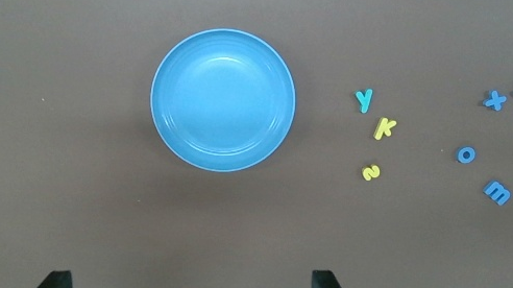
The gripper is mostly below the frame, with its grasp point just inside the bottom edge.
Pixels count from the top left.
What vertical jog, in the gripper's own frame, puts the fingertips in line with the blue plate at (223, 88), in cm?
up 8.0 cm
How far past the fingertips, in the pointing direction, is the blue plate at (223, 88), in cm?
40.9 cm
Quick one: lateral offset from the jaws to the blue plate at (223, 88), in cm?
right 1.6 cm
